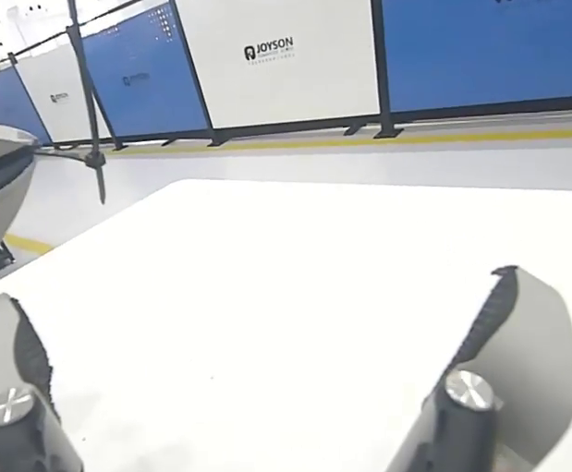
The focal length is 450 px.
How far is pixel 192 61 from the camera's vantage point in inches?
116.76

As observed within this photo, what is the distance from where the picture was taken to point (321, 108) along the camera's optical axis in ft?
8.849

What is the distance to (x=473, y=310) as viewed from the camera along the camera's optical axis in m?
0.286

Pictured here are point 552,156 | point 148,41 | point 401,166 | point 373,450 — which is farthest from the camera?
point 148,41

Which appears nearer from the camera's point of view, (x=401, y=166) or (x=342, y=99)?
(x=401, y=166)

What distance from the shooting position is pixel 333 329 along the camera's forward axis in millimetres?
297

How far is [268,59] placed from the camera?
8.819ft

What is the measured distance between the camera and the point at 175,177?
8.986 ft

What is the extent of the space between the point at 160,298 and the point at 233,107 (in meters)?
2.798

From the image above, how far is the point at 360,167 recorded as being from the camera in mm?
2183

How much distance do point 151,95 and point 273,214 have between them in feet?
10.610

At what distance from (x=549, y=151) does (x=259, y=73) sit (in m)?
1.690

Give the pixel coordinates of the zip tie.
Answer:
(70, 11)

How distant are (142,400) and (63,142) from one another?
4.817m

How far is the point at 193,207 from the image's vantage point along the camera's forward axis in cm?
56.2

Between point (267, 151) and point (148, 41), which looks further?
point (148, 41)

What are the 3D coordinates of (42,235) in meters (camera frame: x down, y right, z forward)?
(-0.006, -1.528, 2.492)

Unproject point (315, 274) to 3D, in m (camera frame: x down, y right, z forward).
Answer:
(0.035, 0.026, 0.361)
